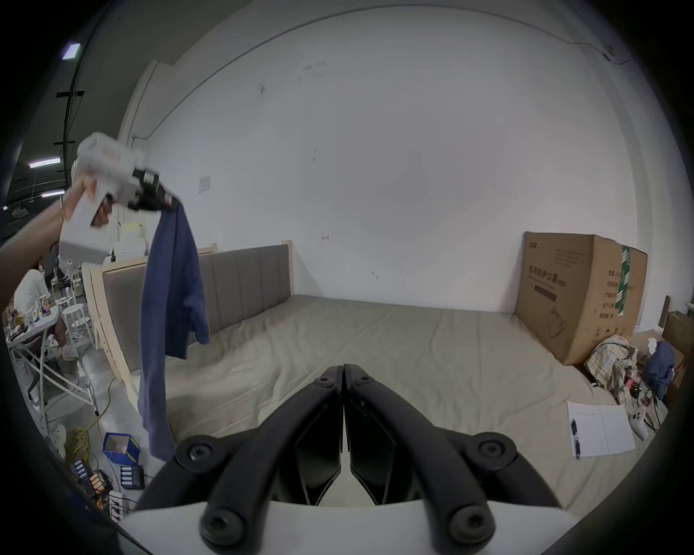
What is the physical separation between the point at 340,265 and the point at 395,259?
360 mm

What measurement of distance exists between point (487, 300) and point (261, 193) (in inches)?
69.53

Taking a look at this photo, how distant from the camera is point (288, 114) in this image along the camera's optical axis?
123.1cm

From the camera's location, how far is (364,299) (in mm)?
1324

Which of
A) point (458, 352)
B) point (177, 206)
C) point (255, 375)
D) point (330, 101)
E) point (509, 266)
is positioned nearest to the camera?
point (177, 206)

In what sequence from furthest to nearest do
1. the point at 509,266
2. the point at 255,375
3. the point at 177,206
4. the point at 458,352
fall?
1. the point at 509,266
2. the point at 458,352
3. the point at 255,375
4. the point at 177,206

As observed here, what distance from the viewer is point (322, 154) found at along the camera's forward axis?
4.002 ft

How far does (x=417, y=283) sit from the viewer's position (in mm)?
1190

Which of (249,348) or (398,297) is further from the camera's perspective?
(398,297)

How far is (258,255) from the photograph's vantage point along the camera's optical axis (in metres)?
1.088

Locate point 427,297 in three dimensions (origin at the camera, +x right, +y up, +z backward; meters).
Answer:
(0.487, -0.115, -1.182)

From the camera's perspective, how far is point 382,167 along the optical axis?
111.6 centimetres

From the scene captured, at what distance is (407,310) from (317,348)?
0.599 meters

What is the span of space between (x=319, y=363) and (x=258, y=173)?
1494 mm

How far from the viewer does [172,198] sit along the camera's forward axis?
282mm

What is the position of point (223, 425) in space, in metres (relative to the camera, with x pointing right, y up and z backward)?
(-0.294, -0.350, -0.346)

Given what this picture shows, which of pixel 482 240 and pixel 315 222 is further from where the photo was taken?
pixel 315 222

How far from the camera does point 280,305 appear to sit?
121.4cm

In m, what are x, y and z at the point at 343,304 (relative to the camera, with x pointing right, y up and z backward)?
(-0.021, -0.158, -1.248)

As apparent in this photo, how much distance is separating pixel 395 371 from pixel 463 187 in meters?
1.038

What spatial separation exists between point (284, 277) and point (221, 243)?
903 mm

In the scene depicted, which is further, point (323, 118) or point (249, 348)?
point (323, 118)

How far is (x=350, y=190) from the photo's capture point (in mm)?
1213
